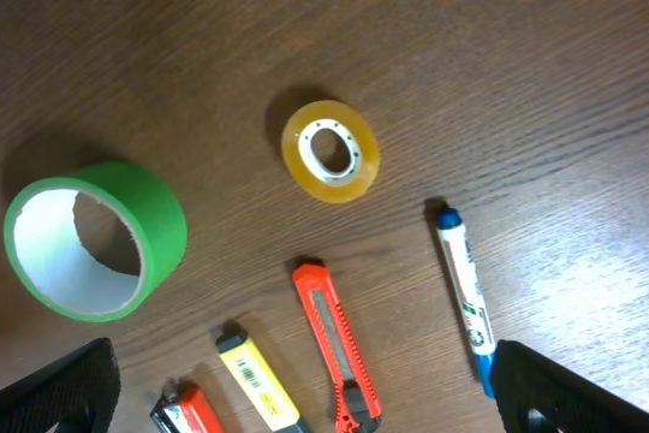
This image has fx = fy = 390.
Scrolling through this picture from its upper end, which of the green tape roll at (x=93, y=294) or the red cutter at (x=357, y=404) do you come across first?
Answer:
The green tape roll.
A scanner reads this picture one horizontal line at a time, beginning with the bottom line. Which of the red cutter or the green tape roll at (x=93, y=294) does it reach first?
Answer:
The red cutter.
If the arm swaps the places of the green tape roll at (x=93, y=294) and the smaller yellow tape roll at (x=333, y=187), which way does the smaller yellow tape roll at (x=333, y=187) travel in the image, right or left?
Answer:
Left.
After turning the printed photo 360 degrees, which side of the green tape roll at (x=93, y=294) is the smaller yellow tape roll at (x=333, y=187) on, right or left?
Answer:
Right.
